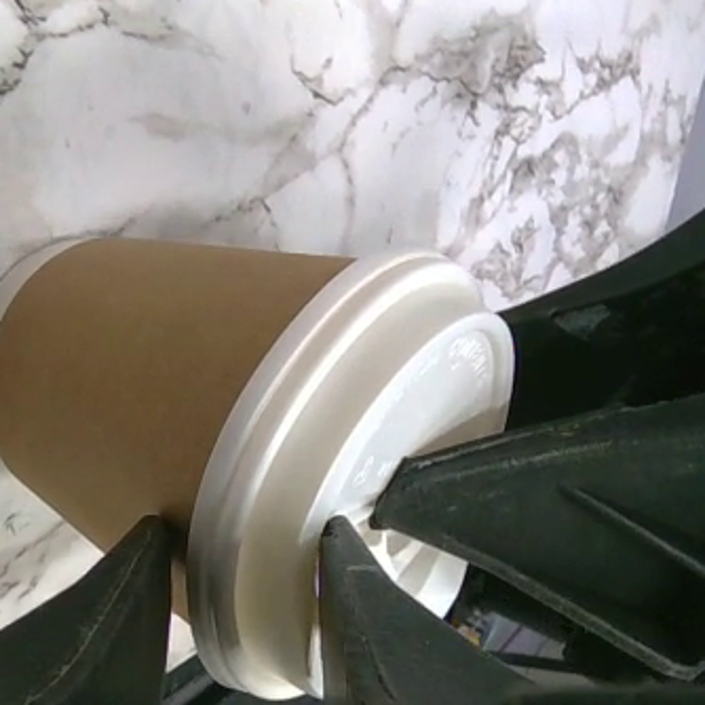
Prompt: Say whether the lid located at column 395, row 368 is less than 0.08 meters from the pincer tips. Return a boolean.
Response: true

